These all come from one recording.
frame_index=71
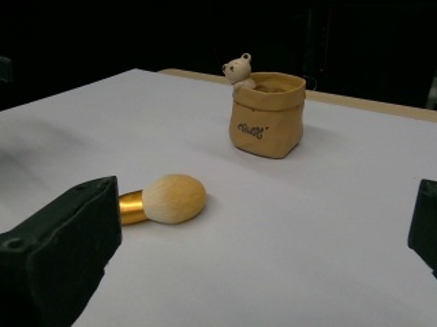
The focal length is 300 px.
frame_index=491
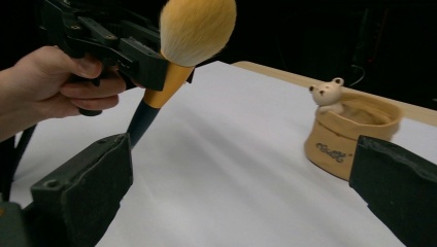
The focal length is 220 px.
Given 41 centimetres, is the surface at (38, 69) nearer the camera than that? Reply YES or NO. YES
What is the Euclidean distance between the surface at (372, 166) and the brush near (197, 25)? 10.5 centimetres
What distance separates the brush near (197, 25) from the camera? 12.3 centimetres
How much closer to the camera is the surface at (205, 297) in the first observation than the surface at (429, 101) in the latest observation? 95.5 centimetres
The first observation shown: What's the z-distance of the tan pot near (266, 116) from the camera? 30.2 centimetres
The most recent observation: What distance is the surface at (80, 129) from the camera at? 41.0 centimetres
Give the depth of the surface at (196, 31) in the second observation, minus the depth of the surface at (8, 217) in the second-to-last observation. -16.7 centimetres
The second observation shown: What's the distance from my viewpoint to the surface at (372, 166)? 7.6 centimetres
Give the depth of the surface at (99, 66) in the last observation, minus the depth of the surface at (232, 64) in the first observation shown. -13.3 centimetres
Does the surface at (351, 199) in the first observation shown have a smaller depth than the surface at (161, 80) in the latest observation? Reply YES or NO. NO
